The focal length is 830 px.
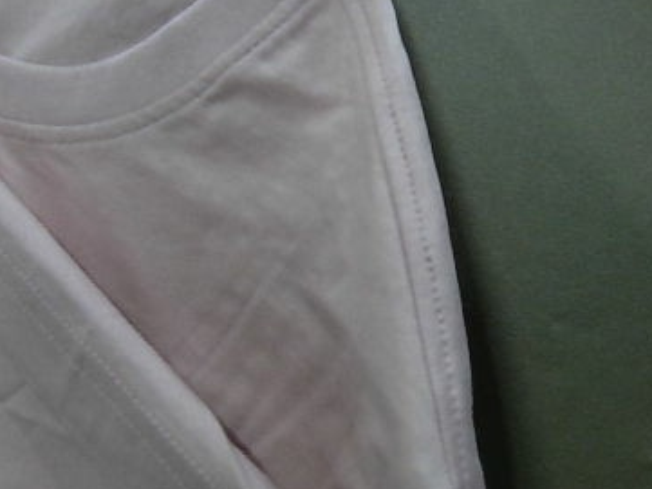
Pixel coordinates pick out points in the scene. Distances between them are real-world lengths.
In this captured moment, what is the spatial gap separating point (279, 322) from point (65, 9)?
4.09 inches

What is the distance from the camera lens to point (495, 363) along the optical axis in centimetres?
18.7

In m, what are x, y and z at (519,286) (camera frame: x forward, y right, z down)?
(0.187, 0.044, 0.009)

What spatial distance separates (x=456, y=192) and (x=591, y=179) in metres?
0.031

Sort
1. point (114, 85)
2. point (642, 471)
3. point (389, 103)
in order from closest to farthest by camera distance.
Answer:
point (642, 471)
point (389, 103)
point (114, 85)

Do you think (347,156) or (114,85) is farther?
(114,85)

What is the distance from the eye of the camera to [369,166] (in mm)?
200

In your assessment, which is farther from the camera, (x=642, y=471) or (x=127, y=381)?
(x=127, y=381)

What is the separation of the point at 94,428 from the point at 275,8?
0.114 m

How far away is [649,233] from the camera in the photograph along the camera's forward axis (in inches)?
7.07

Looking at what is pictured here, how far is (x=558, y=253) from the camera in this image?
185 millimetres

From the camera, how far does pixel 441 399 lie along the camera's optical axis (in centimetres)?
18.0

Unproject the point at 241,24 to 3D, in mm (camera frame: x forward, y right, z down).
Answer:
(214, -21, -56)

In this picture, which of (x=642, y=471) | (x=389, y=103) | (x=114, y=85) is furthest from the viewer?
(x=114, y=85)

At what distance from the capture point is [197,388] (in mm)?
207

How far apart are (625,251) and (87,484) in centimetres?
14.2

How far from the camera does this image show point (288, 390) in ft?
0.658

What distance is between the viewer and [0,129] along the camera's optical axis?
0.764 feet

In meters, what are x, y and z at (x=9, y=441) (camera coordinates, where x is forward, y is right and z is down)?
(0.220, -0.082, 0.051)

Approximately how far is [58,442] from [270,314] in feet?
0.213

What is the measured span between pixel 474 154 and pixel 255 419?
8.2 centimetres

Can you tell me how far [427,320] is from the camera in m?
0.186

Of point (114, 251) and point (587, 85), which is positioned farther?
point (114, 251)
